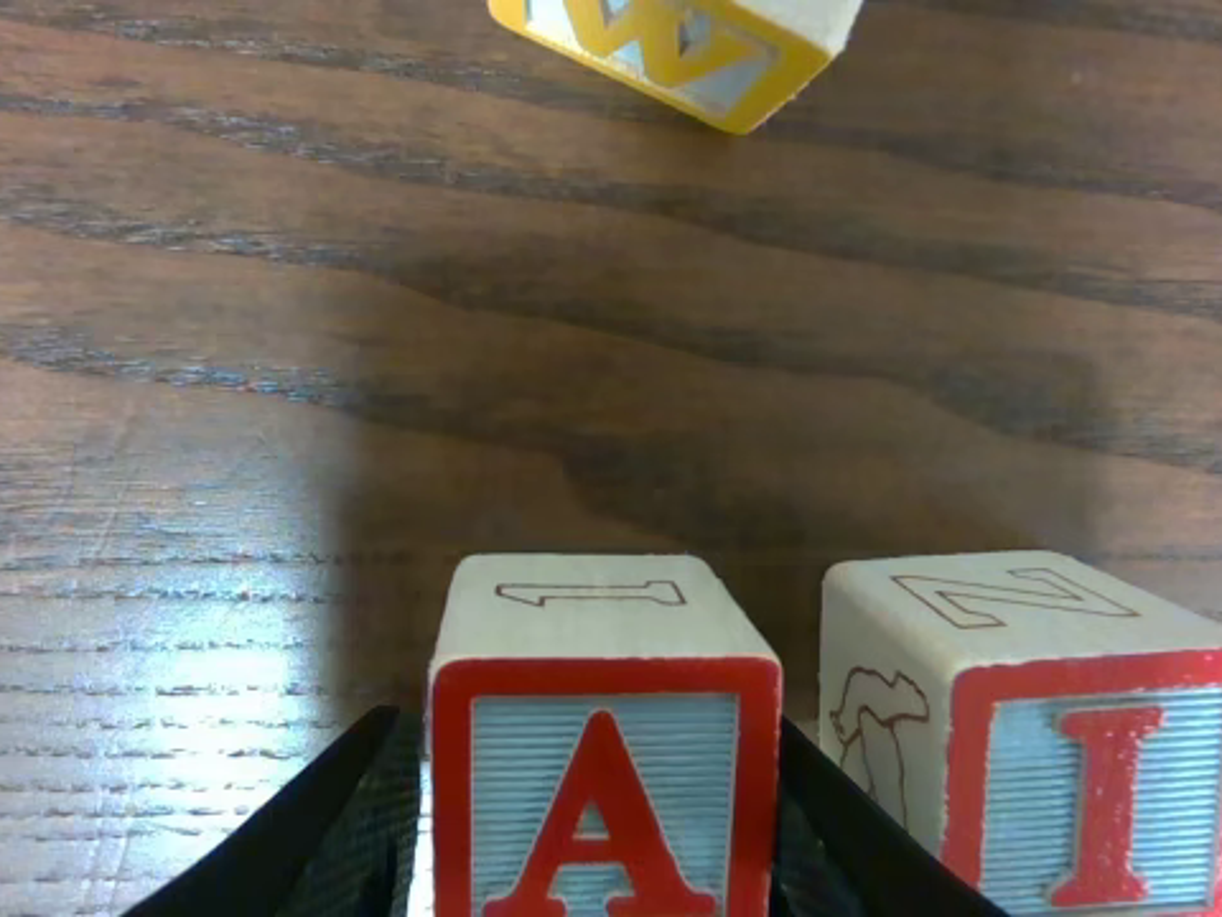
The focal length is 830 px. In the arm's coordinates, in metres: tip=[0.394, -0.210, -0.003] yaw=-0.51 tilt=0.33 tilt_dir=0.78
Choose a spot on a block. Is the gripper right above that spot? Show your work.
Block: pixel (602, 668)
Going straight down, the gripper lands at: (561, 751)
Gap right in the picture ≈ 0.001 m
Gap up in the picture ≈ 0.020 m
Picture right, in the arm's axes = (cos(yaw), sin(yaw)) = (cos(-0.51), sin(-0.51)) = (0.873, -0.488)
Picture up, in the arm's axes = (-sin(yaw), cos(yaw)) = (0.488, 0.873)
Move = gap right × picture right + gap up × picture up = 0.001 × (0.873, -0.488) + 0.020 × (0.488, 0.873) = (0.011, 0.017) m
Goal = tip + move = (0.394, -0.210) + (0.011, 0.017) = (0.405, -0.193) m
Distance to move = √(0.011² + 0.017²) = 0.02025 m
Lined up (within 0.02 m)? 0.02025 ≥ 0.02, so no
